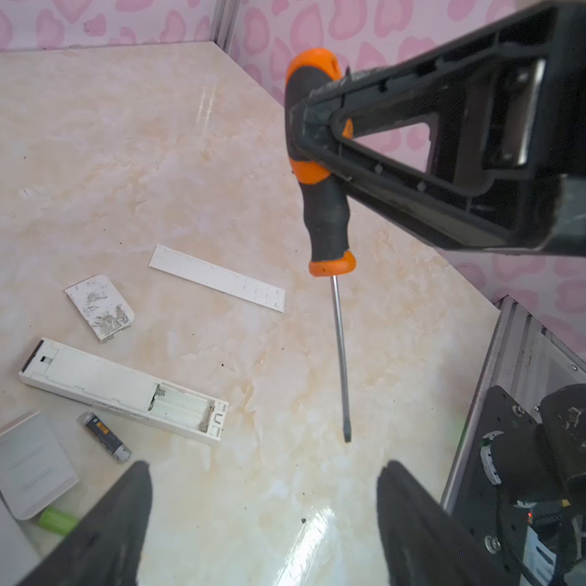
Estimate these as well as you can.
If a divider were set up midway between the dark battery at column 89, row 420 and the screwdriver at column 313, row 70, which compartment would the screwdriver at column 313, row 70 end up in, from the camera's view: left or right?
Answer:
Right.
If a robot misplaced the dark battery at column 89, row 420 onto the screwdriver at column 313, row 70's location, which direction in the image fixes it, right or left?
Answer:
Left.
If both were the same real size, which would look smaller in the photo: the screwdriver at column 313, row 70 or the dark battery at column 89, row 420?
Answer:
The dark battery.
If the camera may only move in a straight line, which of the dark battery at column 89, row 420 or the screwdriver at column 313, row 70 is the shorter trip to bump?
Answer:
The screwdriver.
